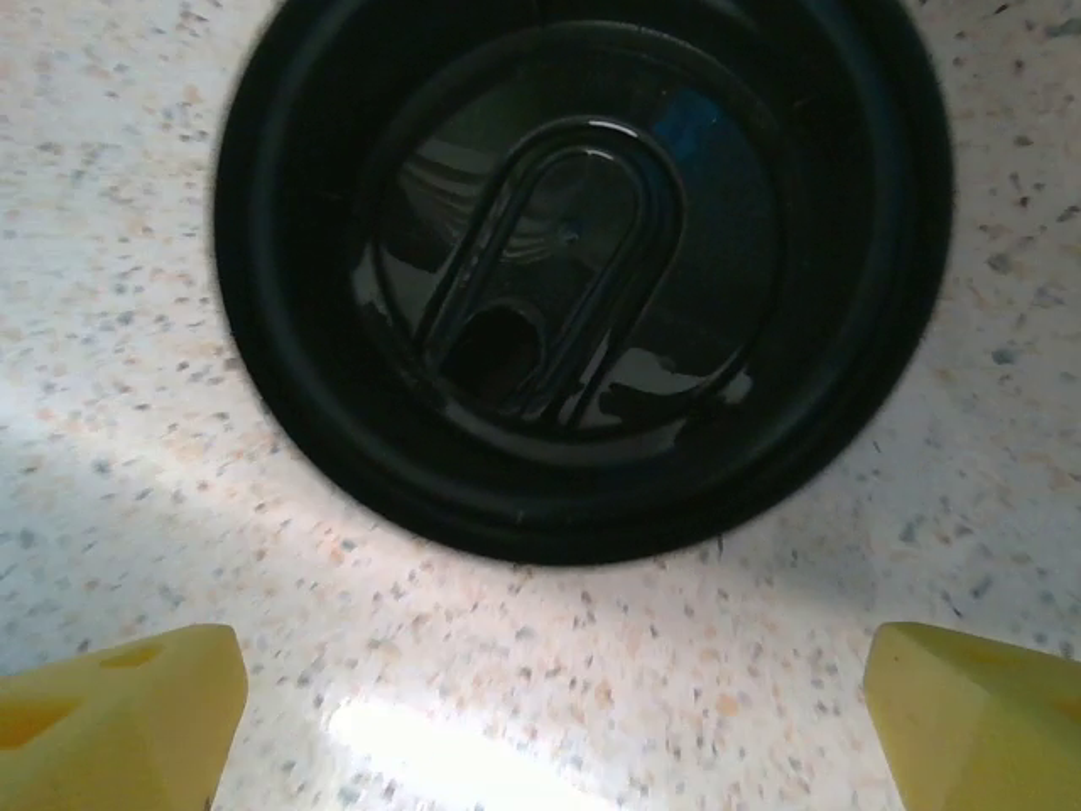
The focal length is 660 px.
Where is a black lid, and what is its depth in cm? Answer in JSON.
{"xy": [580, 271], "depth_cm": 9.4}
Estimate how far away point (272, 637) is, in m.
0.14
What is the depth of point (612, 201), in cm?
9.4
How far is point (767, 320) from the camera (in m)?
0.09
